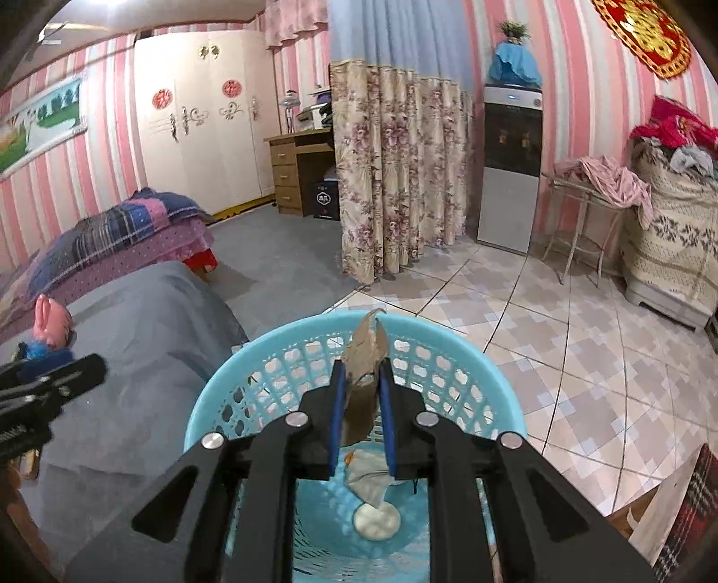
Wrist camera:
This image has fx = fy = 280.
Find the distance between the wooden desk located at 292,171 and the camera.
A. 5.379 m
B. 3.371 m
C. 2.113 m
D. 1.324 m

C.

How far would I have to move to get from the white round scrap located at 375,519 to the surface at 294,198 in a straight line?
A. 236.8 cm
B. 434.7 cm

A.

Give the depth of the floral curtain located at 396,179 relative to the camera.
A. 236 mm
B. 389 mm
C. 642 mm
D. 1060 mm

D.

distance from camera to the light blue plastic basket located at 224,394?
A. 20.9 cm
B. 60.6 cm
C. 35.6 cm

A.

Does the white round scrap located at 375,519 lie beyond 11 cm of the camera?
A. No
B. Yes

B.

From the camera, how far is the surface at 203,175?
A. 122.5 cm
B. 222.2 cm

B.

